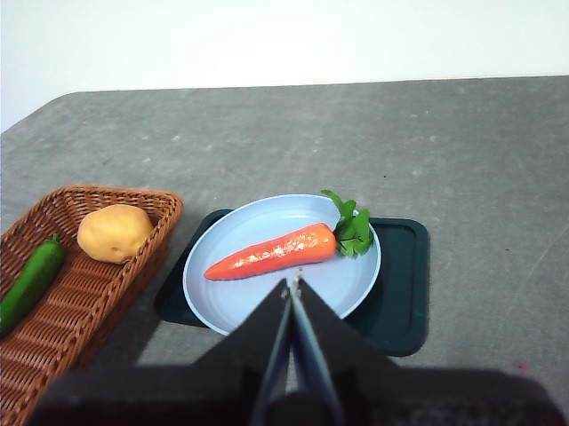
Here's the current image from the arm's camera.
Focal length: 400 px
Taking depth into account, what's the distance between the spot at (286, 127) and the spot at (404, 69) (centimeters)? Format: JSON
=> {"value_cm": 23.9}
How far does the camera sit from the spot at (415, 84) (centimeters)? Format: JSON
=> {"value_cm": 70.4}
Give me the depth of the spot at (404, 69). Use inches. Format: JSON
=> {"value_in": 27.9}
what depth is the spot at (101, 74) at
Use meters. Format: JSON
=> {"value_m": 0.876}
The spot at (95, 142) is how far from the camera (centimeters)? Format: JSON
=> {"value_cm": 72.0}
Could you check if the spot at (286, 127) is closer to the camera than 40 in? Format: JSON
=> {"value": true}
